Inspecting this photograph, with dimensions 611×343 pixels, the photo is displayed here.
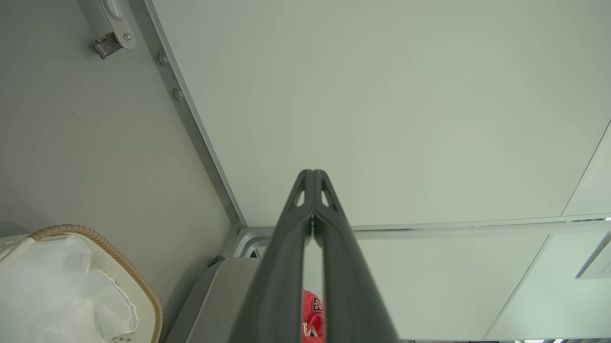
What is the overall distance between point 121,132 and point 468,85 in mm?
745

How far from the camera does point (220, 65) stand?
0.588 metres

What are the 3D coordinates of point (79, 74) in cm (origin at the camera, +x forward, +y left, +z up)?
(36.2, 37.1, 17.6)

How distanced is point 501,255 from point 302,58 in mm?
942

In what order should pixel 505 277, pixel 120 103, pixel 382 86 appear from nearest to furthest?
pixel 120 103
pixel 382 86
pixel 505 277

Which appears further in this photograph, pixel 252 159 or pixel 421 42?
pixel 252 159

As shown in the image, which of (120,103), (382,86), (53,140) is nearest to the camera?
(53,140)

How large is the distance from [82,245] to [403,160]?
70.8 cm

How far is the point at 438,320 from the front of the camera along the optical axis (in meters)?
1.128

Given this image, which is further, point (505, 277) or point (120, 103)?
point (505, 277)

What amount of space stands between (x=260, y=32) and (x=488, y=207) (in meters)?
0.812

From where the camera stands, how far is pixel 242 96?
632mm

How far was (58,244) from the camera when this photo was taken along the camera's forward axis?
0.286m

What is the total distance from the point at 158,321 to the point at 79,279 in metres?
0.152

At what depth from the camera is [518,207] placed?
0.694 m

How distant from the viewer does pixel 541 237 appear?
29.08 inches

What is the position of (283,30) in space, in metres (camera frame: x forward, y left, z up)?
(0.518, 0.051, 0.339)

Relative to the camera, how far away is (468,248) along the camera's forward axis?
828mm

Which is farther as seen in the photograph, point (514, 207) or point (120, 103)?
point (514, 207)

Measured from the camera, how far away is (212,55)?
57.4 cm

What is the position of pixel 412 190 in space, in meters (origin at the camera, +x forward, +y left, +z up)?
(0.733, -0.331, -0.028)

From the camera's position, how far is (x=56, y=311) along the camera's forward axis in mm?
304

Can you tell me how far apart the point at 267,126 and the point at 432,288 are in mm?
962
